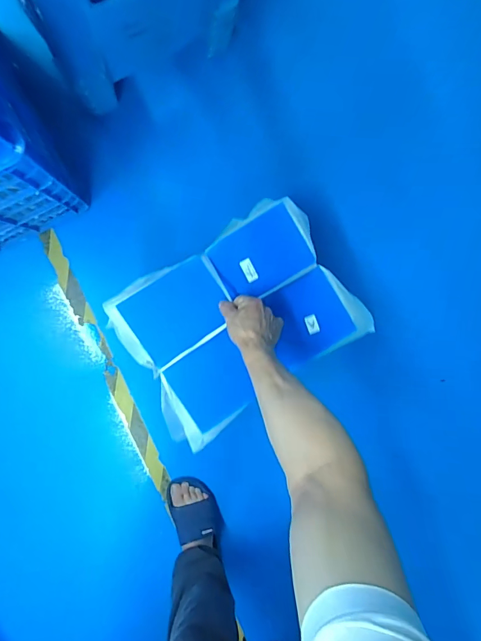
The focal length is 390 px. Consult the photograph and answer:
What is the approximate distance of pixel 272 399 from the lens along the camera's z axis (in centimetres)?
46.8

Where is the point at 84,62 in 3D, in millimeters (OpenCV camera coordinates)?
(-290, -478, 726)

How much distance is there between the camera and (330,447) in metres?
0.371

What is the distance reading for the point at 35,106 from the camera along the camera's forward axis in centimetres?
86.1

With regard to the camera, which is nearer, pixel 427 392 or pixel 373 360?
pixel 427 392

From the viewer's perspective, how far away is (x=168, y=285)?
690 millimetres

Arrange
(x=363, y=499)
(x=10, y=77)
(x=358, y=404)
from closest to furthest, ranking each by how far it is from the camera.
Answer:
1. (x=363, y=499)
2. (x=10, y=77)
3. (x=358, y=404)

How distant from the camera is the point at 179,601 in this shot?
2.589ft

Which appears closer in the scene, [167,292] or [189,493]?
[167,292]

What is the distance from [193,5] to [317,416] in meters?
0.770

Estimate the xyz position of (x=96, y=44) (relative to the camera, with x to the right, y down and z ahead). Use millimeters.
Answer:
(-252, -485, 687)

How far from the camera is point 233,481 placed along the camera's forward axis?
1029mm

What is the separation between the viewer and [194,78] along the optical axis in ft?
3.053

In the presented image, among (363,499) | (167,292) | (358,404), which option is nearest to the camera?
(363,499)

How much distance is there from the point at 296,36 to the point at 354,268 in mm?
636

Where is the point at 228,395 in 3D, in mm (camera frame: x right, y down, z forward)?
(-20, 134, 696)

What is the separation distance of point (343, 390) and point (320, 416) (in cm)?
116.8

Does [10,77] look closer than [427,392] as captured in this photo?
Yes

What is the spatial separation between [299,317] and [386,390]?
84.5cm

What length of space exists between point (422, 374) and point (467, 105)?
0.807m

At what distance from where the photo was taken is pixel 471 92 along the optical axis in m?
1.125

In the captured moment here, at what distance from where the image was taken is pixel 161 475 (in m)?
0.996

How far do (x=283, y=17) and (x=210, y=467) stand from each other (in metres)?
1.133
